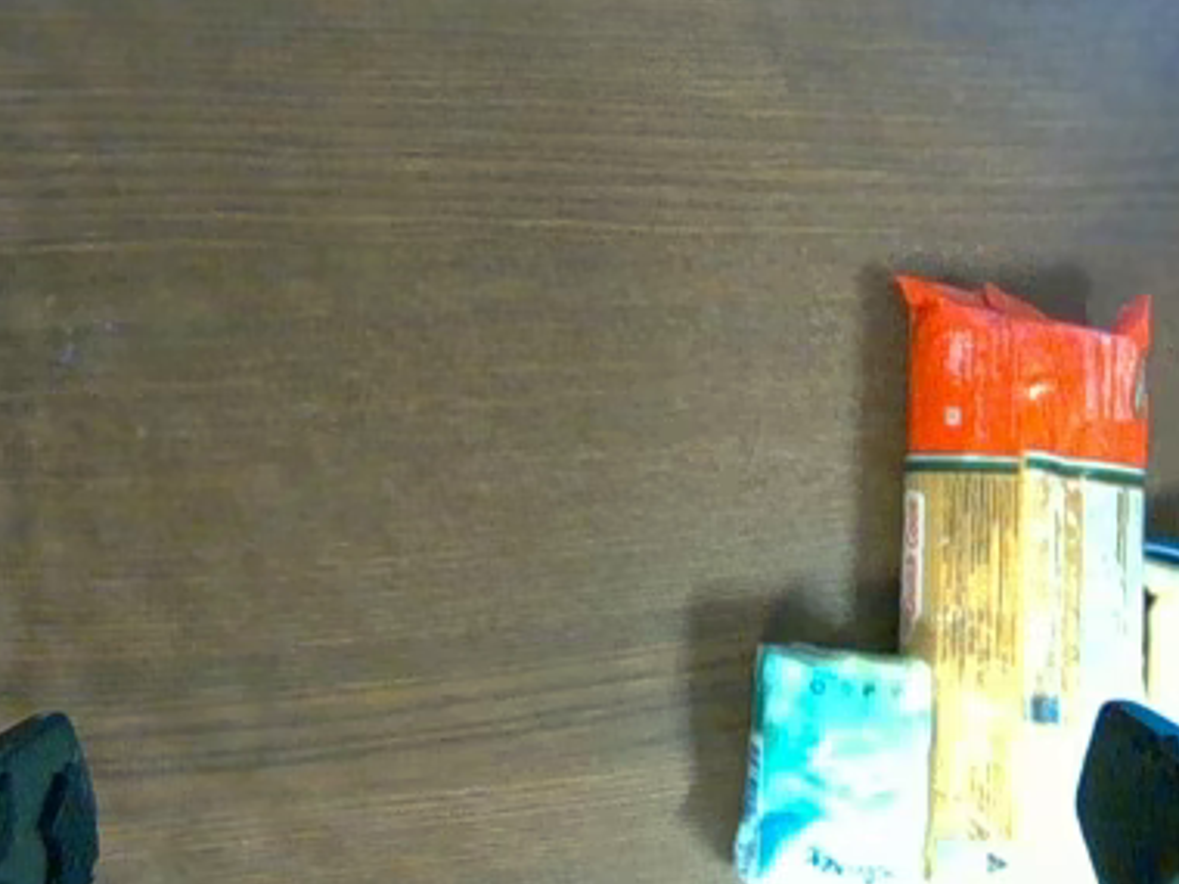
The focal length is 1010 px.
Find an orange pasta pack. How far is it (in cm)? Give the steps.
Pixel: (1028, 392)
Edges: (901, 618), (1140, 621)
Span in the image = √((1140 − 901)² + (621 − 618)²) = 239 px
Physical span ≈ 7.7 cm
Depth = focal length × physical span ÷ span in the image = 1010 × 7.7 ÷ 239 = 32.5 cm
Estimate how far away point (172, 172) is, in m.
0.33
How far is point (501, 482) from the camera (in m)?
0.33
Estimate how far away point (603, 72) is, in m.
0.36
